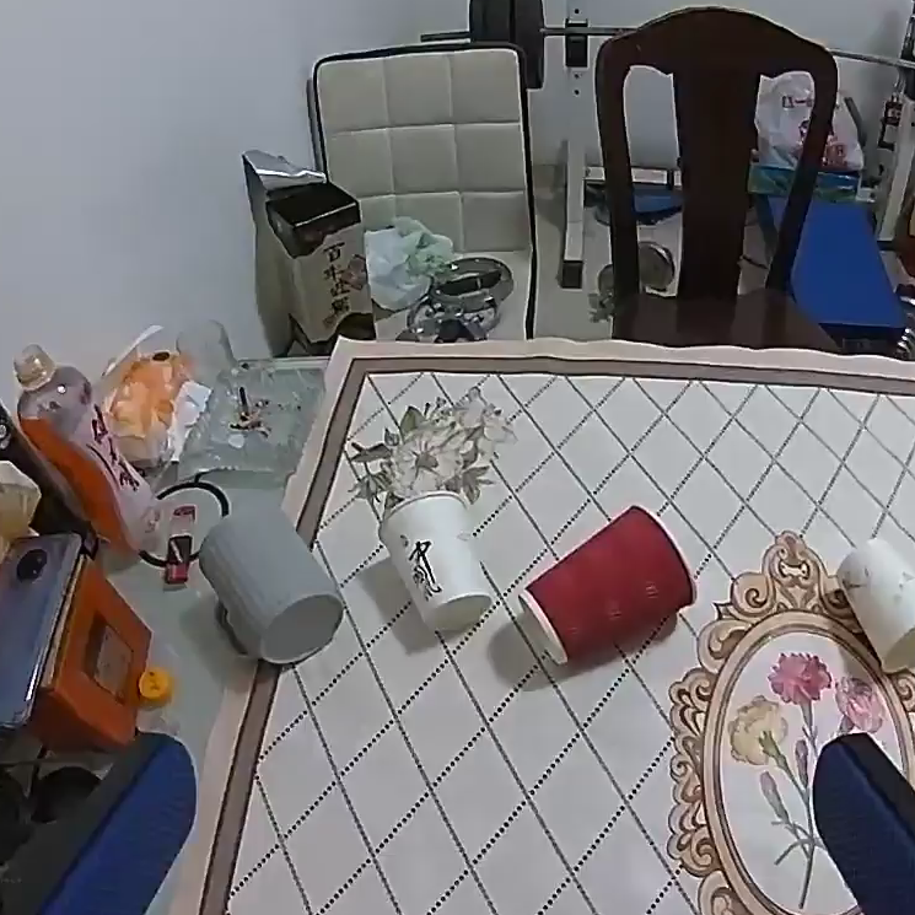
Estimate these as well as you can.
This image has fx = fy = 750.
- To increase the gap between the juice bottle at 60,419 and the red cup at 619,585 by moving only the juice bottle at 60,419, do I sweep it left or right in the image?
= left
- Would turning the camera right swing it away from or toward the grey ribbed cup at 279,602?
= away from
- Which way should the gripper drift, left or right, to bump into the grey ribbed cup at 279,602?
= left
- Which side of the juice bottle at 60,419, left or right from the camera's view, can a gripper come in from sideways with no risk of bumping the red cup at 619,585?
= left
